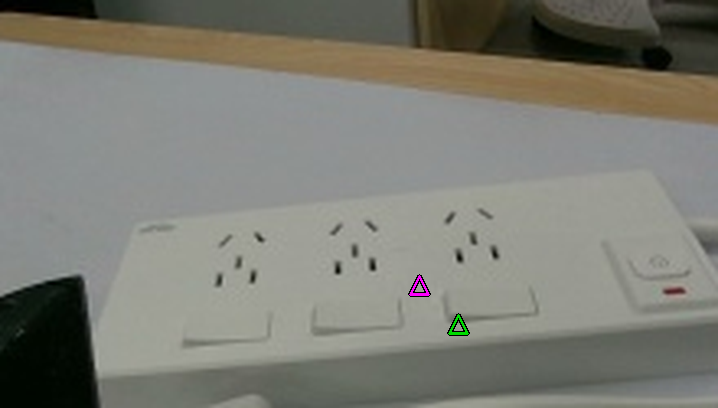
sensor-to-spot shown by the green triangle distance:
226 millimetres.
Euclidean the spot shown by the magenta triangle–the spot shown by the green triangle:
23 millimetres.
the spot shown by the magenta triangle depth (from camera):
244 millimetres.
